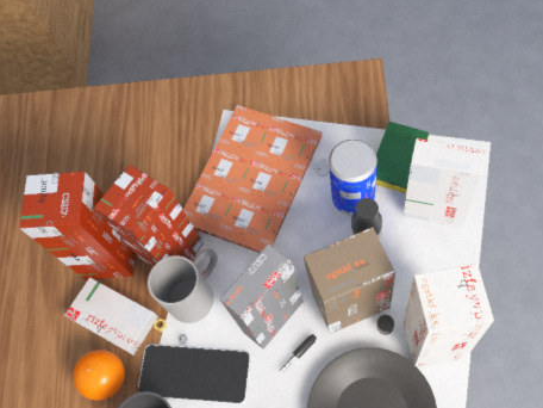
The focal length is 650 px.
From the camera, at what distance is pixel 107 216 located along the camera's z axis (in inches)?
32.20

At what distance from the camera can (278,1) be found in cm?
210.3

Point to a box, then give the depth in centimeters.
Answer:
[111,315], 93.7 centimeters

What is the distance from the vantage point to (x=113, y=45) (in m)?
2.110

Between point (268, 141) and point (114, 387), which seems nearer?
point (114, 387)

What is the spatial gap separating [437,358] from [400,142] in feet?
1.104

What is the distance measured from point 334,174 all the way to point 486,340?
909 mm

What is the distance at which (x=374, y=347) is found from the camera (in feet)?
2.868

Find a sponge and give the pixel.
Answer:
(397, 155)

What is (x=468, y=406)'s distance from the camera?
1.523 meters

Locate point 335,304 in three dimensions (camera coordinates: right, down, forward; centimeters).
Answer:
(7.8, 12.3, 79.2)

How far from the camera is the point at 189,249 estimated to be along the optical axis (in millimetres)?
963

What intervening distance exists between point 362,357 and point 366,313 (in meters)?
0.060

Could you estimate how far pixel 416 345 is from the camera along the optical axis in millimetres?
811

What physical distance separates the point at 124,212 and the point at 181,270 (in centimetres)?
15.2

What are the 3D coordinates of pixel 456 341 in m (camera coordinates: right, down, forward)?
(0.220, 0.163, 0.759)

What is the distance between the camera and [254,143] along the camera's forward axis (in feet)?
3.420

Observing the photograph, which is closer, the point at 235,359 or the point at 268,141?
the point at 235,359
